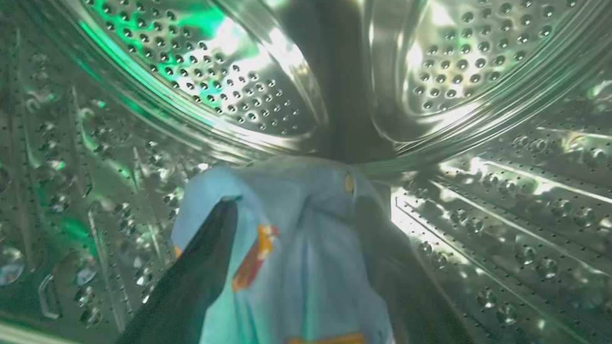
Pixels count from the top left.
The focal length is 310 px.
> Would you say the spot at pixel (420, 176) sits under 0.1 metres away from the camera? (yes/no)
no
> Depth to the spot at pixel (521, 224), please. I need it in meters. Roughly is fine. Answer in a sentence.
Relative to the camera, the spot at pixel (521, 224) sits at a depth of 0.23 metres.
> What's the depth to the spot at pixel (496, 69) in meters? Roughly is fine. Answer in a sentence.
The z-distance from the camera to the spot at pixel (496, 69) is 0.26 metres.
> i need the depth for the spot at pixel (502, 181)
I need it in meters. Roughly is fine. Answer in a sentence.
As far as I can tell, the spot at pixel (502, 181) is 0.26 metres from the camera.
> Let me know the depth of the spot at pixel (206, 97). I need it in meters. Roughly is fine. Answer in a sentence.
Measured from the camera, the spot at pixel (206, 97) is 0.32 metres away.
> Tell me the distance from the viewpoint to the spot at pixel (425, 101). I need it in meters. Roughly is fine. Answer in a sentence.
The spot at pixel (425, 101) is at a depth of 0.29 metres.
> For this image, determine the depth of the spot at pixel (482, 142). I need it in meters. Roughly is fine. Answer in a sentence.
The spot at pixel (482, 142) appears at a camera distance of 0.29 metres.
